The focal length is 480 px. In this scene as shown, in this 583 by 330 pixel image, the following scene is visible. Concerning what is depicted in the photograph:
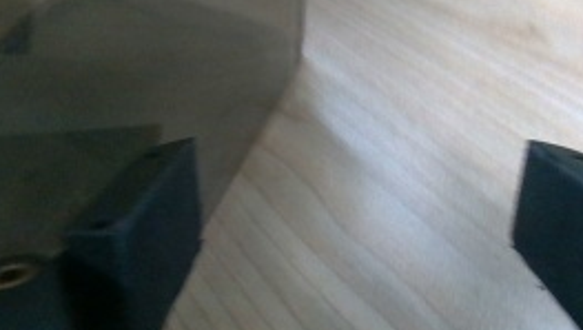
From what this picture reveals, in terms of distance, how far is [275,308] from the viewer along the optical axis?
13.8 cm

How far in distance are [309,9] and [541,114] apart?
3.93 inches

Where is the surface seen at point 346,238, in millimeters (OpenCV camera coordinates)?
(17, 22, 147)

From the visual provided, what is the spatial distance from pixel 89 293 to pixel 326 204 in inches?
3.66

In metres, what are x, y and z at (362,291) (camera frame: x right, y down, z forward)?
(0.020, 0.036, 0.139)

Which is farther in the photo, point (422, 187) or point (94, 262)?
point (422, 187)

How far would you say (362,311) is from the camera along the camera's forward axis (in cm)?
13.6

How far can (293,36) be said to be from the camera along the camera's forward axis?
0.185m

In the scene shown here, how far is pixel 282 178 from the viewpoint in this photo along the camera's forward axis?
16.0cm

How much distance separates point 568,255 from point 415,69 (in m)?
0.109

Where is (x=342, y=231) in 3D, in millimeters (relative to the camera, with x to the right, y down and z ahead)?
(16, 20, 149)

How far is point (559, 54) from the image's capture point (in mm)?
178

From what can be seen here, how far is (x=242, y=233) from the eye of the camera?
0.495ft

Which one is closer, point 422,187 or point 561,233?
point 561,233

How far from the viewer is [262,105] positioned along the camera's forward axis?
0.575 feet

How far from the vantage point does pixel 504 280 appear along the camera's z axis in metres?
0.137

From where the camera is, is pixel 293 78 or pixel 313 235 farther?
pixel 293 78

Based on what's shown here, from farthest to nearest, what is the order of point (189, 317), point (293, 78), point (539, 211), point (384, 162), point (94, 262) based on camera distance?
1. point (293, 78)
2. point (384, 162)
3. point (189, 317)
4. point (539, 211)
5. point (94, 262)

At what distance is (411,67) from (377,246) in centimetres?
7.3

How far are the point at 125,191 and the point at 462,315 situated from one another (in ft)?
0.326

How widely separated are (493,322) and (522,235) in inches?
1.68

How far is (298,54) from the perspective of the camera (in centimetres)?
18.7

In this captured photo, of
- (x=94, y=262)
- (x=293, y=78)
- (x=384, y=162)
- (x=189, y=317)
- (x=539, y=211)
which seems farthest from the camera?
(x=293, y=78)
